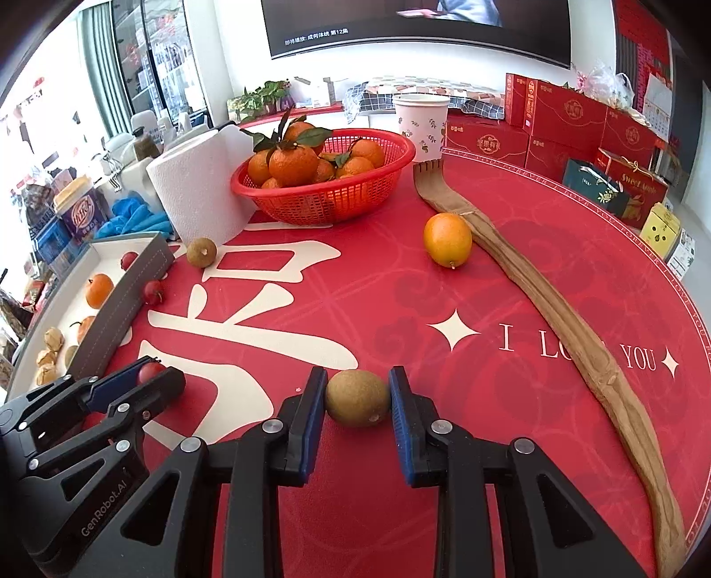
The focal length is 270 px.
In the real scene, the wooden back scratcher at (555, 311) and point (268, 126) are separated by 72 inches, point to point.
From the camera's viewpoint, the closer of the wooden back scratcher at (555, 311) and the paper cup at (420, 122) is the wooden back scratcher.
In camera coordinates, point (297, 407) has a depth of 3 inches.
Point (289, 518) lies at roughly 4 inches from the camera.
The brown longan at (357, 404) has a depth from the camera of 4 inches.
The estimated depth of the kumquat at (446, 239) from the camera is 6 inches.
